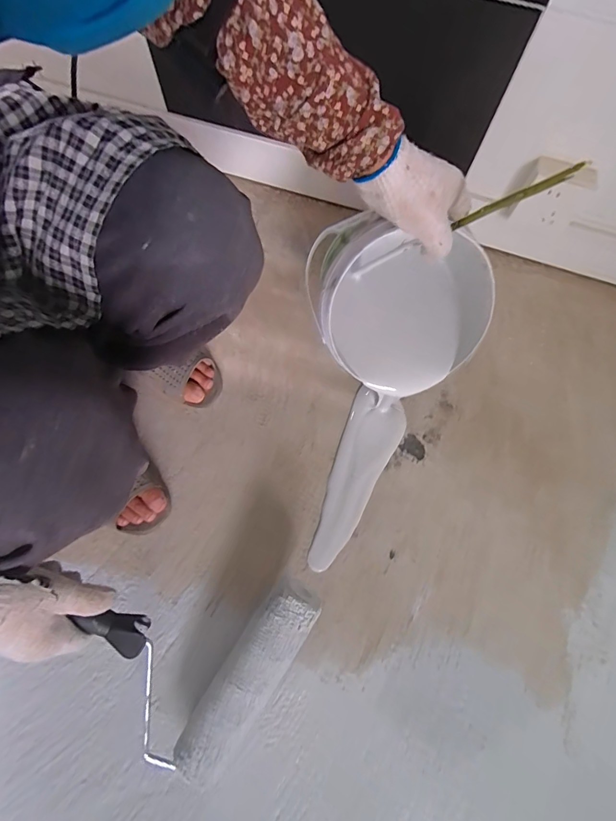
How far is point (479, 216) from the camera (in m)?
0.398
